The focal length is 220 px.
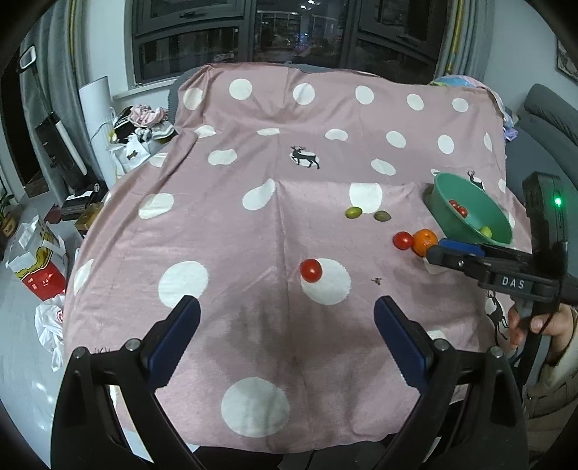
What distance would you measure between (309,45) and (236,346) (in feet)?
4.764

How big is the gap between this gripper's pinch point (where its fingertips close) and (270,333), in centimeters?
9.4

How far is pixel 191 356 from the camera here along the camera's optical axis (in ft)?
0.611

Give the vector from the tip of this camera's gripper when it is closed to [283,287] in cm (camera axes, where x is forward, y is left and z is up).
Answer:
(10.7, 0.7, -2.1)

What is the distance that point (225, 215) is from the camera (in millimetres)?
343

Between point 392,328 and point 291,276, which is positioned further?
point 291,276

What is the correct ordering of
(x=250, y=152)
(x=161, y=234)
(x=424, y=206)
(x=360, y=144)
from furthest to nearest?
(x=360, y=144), (x=250, y=152), (x=424, y=206), (x=161, y=234)

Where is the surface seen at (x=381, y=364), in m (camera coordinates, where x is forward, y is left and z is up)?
(0.191, -0.096, -0.135)

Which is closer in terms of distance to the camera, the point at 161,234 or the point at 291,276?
the point at 291,276

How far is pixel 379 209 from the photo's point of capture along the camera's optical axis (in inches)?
15.08

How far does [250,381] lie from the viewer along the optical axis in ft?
0.590

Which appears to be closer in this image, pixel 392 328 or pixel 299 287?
pixel 392 328

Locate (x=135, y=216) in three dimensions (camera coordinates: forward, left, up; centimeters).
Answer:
(31.5, 26.6, 3.5)

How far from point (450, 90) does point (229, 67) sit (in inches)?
31.53

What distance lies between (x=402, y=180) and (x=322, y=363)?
45.4 centimetres

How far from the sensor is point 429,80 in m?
1.048

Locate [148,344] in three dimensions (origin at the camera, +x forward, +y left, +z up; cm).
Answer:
(6.3, 5.3, -4.1)

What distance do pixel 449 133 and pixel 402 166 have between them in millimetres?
315

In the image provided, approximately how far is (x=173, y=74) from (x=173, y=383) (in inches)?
55.86

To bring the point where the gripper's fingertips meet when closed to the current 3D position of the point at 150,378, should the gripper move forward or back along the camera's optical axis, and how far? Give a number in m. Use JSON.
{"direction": "back", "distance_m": 0.077}

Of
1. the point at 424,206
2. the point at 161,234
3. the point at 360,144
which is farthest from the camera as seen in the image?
the point at 360,144

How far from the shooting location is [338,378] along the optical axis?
17.9 centimetres

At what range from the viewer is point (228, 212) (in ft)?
1.140

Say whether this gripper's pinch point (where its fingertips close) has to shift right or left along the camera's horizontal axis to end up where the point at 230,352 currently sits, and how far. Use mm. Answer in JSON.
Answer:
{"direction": "left", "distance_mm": 59}

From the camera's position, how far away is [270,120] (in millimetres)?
604

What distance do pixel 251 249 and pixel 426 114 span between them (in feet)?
2.469

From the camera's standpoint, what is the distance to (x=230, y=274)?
0.268m
